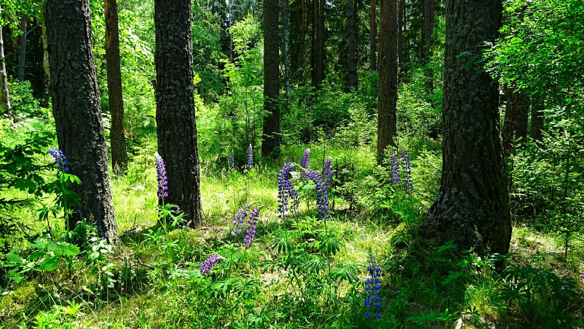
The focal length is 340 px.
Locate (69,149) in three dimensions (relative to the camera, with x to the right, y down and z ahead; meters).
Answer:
(-2.48, -0.17, 3.74)

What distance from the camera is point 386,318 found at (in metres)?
2.66

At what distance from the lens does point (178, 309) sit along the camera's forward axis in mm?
2828

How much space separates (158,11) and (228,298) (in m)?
3.91

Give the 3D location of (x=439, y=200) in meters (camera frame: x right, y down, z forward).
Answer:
(1.72, 0.42, 3.92)

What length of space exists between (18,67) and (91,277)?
23925 mm

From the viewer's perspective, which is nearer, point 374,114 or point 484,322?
point 484,322

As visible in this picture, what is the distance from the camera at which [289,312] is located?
109 inches

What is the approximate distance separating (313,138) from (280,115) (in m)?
3.07

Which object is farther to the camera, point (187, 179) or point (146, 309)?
point (187, 179)

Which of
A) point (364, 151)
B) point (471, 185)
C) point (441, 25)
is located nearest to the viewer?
point (471, 185)

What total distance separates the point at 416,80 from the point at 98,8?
12.4m

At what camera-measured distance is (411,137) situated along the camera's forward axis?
10125mm

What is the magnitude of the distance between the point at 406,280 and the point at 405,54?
92.0ft

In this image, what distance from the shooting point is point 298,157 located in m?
9.71

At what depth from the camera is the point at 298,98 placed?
55.9 feet

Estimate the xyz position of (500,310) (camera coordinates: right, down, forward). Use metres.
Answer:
(1.77, 1.24, 2.85)

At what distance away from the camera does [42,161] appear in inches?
363

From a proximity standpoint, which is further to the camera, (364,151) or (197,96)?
(197,96)

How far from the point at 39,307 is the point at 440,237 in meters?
4.06

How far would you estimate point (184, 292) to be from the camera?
298 cm

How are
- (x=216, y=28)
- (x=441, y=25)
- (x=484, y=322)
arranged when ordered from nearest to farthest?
1. (x=484, y=322)
2. (x=441, y=25)
3. (x=216, y=28)

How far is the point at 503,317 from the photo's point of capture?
9.34ft
